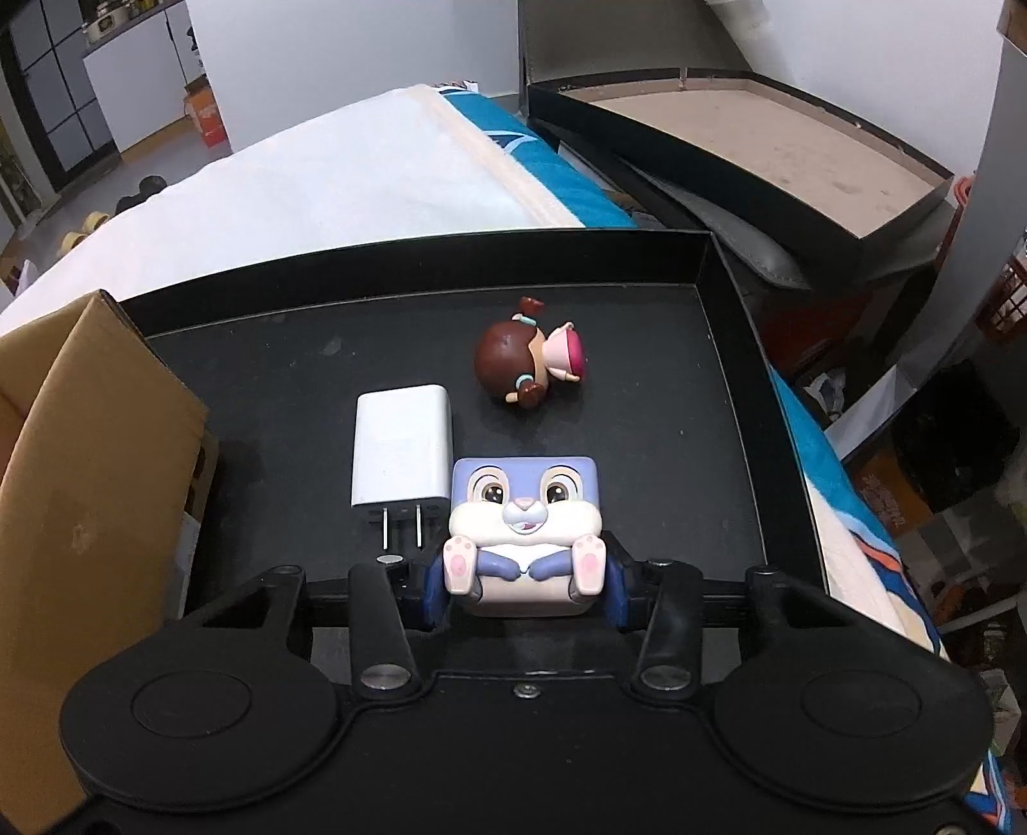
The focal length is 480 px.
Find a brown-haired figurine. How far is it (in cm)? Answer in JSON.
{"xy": [515, 360], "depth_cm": 18.3}
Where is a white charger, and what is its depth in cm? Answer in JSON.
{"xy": [404, 427], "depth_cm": 17.6}
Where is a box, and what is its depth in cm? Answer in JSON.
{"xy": [832, 187], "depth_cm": 34.3}
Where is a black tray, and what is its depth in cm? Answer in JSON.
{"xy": [679, 419], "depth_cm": 19.7}
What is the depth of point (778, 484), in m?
0.159
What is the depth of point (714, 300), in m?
0.217
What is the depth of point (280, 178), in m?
0.334
